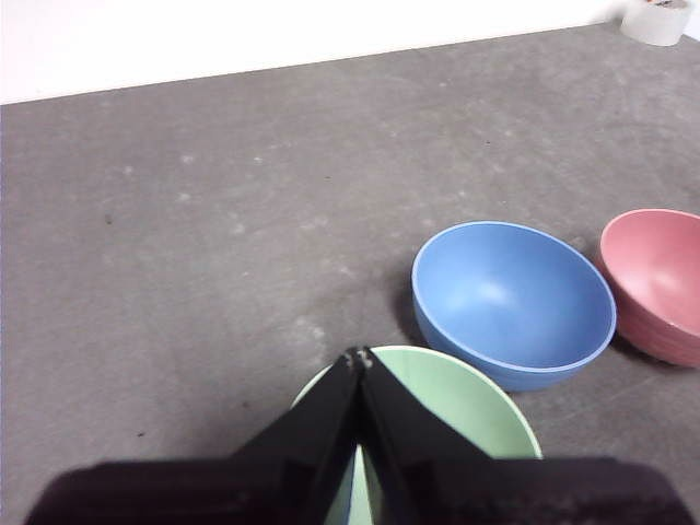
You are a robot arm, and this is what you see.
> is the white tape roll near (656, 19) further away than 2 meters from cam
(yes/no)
no
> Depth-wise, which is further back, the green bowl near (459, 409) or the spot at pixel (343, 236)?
the spot at pixel (343, 236)
